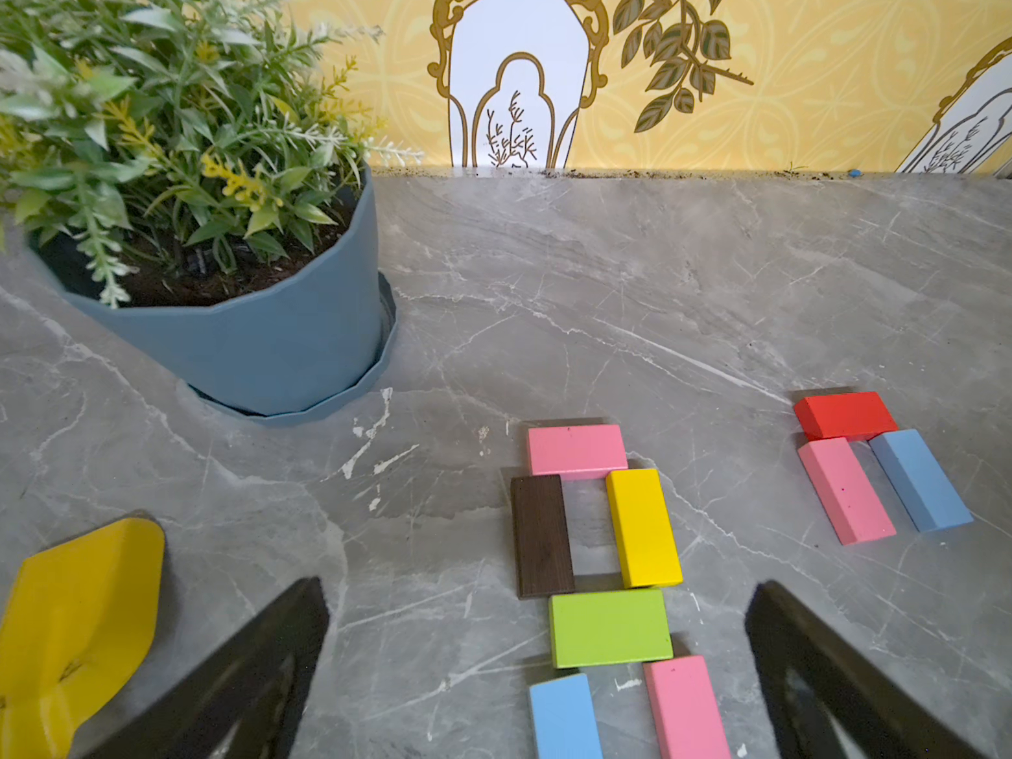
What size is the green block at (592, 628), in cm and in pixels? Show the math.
Real size: about 5.9 cm
Edges: (552, 632), (667, 623)
Size in the image = sqrt((667 - 552)^2 + (632 - 623)^2) = 115 px
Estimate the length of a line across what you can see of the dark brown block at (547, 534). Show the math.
Real size: about 2.9 cm
Edges: (514, 538), (567, 532)
Size in the image = sqrt((567 - 514)^2 + (538 - 532)^2) = 53 px
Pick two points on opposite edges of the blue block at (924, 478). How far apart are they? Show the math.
Real size: about 3.1 cm
Edges: (897, 494), (941, 469)
Size in the image = sqrt((941 - 897)^2 + (494 - 469)^2) = 51 px
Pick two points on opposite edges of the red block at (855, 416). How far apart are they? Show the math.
Real size: about 6.5 cm
Edges: (799, 421), (890, 414)
Size in the image = sqrt((890 - 799)^2 + (421 - 414)^2) = 91 px
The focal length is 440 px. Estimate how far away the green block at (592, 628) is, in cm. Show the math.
Distance = focal length * real size / size in the image = 440 * 5.9 / 115 = 22.6 cm
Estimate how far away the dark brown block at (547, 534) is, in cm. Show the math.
Distance = focal length * real size / size in the image = 440 * 2.9 / 53 = 24.1 cm
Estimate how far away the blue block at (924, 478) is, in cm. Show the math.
Distance = focal length * real size / size in the image = 440 * 3.1 / 51 = 26.7 cm
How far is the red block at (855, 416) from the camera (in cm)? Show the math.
Distance = focal length * real size / size in the image = 440 * 6.5 / 91 = 31.4 cm
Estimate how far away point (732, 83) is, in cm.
43.2
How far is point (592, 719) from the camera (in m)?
0.201
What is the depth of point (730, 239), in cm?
41.6
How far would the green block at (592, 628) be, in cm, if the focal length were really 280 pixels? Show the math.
Distance = focal length * real size / size in the image = 280 * 5.9 / 115 = 14.4 cm
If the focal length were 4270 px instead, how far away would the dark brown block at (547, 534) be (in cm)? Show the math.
Distance = focal length * real size / size in the image = 4270 * 2.9 / 53 = 233.6 cm
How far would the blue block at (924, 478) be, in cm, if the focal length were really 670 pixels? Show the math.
Distance = focal length * real size / size in the image = 670 * 3.1 / 51 = 40.7 cm
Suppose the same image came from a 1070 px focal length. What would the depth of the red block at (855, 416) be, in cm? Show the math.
Distance = focal length * real size / size in the image = 1070 * 6.5 / 91 = 76.4 cm
